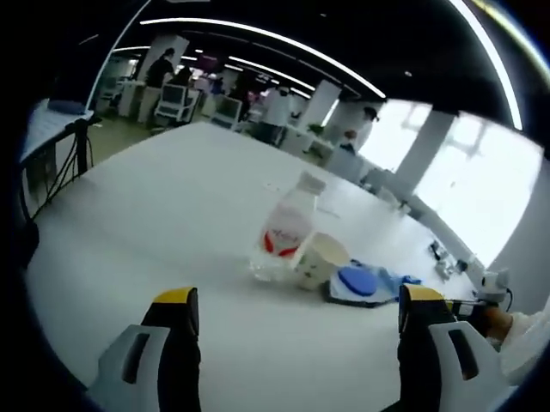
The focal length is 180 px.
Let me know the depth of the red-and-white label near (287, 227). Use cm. Estimated at 21.7 cm.
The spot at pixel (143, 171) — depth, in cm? The depth is 31.9 cm.
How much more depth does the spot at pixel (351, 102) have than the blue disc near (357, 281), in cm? 447.2 cm more distance.
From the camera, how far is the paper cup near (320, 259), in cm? Close to 25.3 cm.
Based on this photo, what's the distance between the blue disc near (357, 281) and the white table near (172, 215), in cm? About 38.6 cm, straight-line.
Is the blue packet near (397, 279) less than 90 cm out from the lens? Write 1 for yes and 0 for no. 1
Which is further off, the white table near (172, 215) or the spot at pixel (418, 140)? The spot at pixel (418, 140).
